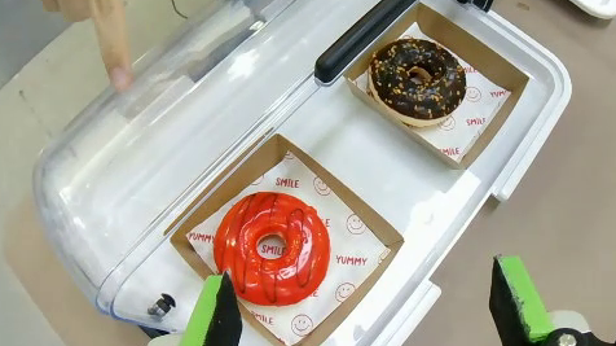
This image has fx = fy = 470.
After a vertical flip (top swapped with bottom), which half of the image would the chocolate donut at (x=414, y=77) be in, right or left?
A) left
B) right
B
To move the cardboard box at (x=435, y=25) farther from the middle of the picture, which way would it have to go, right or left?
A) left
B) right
B
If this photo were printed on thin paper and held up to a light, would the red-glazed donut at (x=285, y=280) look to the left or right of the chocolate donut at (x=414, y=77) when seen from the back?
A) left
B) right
B
